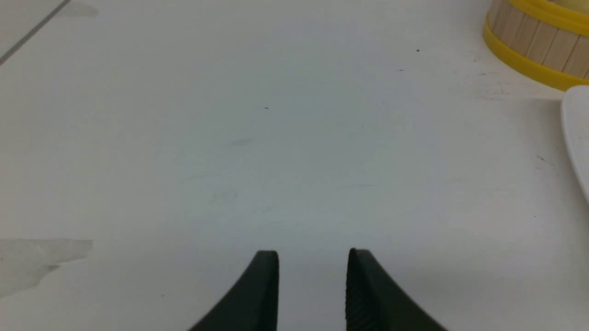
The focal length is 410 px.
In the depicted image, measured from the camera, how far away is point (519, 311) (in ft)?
0.755

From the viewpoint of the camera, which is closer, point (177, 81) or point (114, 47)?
point (177, 81)

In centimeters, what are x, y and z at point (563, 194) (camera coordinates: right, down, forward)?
(18.7, 1.6, 29.2)

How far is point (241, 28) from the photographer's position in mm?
472

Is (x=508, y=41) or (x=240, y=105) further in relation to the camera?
(x=508, y=41)

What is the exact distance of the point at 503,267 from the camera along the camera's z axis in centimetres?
25.1

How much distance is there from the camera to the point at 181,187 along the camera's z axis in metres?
0.294

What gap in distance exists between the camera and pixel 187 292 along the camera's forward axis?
0.236 m

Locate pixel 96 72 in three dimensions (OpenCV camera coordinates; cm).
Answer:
(-19.2, -9.4, 40.0)

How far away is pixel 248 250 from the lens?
0.841ft

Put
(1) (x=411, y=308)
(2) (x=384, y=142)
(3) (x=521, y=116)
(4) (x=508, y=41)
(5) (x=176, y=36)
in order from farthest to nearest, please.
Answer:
(5) (x=176, y=36) > (4) (x=508, y=41) > (3) (x=521, y=116) > (2) (x=384, y=142) > (1) (x=411, y=308)

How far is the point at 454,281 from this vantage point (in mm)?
244

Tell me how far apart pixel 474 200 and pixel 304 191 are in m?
0.118

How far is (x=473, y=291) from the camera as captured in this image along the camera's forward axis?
0.785 ft

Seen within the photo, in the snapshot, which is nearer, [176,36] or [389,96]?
[389,96]

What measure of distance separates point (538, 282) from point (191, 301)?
0.656 ft

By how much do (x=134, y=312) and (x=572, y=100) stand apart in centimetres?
37.0

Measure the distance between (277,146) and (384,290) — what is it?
0.243 meters

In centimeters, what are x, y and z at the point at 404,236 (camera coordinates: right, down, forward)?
(6.9, 4.2, 26.6)

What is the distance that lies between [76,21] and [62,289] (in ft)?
1.179

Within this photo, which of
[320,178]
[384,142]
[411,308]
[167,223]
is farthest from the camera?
[384,142]

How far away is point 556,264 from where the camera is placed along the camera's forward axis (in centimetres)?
25.2

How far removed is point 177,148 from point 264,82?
114mm
